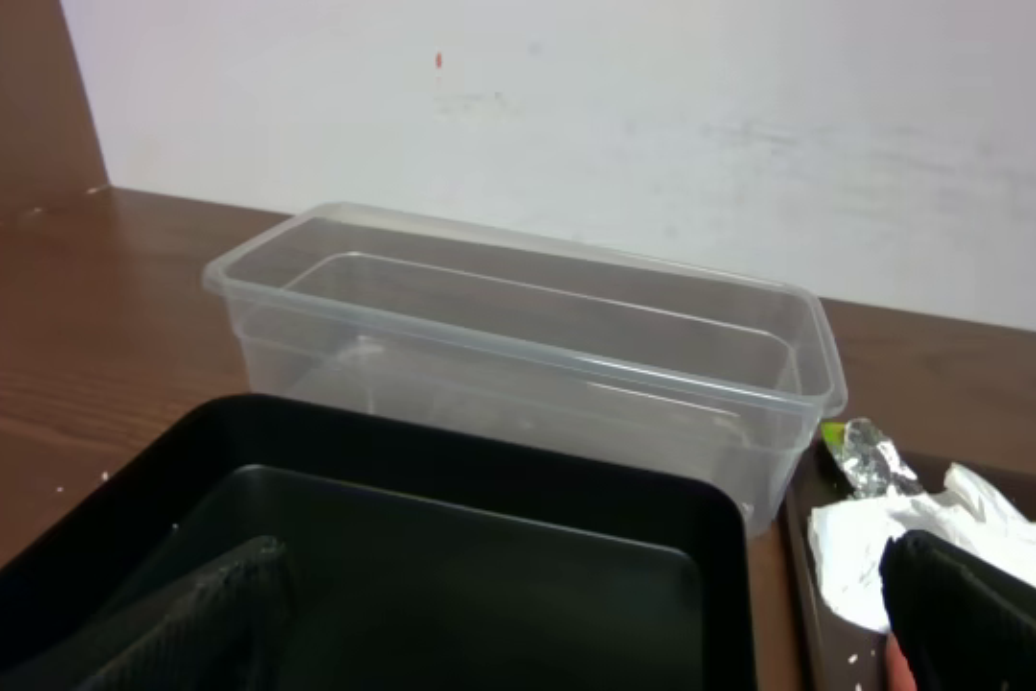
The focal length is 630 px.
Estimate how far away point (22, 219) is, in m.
0.551
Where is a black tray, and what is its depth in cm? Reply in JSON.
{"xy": [513, 567], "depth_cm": 29.4}
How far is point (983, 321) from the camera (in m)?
0.607
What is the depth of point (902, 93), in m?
0.521
